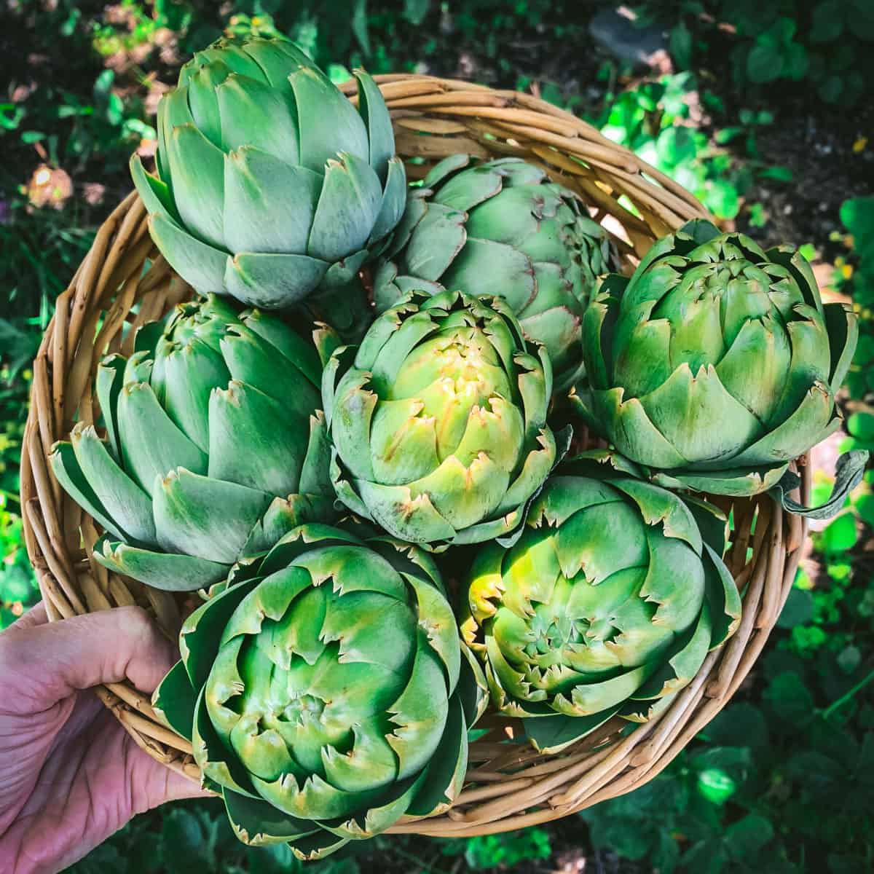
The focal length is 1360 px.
How far apart, point to point, are the wicker basket @ column 156, row 289 and the artichoke stem @ column 344, row 309? I need it in mm. Roughly is fine. Number only.
104

What's nearer the camera in this picture, the large green artichoke @ column 324, row 690 or the artichoke stem @ column 344, row 309?
large green artichoke

Find the depth of the wicker basket. I need it in mm. Roughly is fine. Number only.
586

Can you estimate how far the large green artichoke @ column 324, row 690 is from the spiky artichoke leaf @ column 158, row 565? I need it in mm. Roughly is fine. Number only.
88

What distance is the spot at pixel column 786, row 266 from the camera at? I need it in mm. Roughly is fine. Number only.
483

If you measured straight from the spot at pixel column 532, row 373 to the spot at pixel column 786, row 266 with a ruler, what would you get? I need it in mm. Roughly is fine. Number only.
108

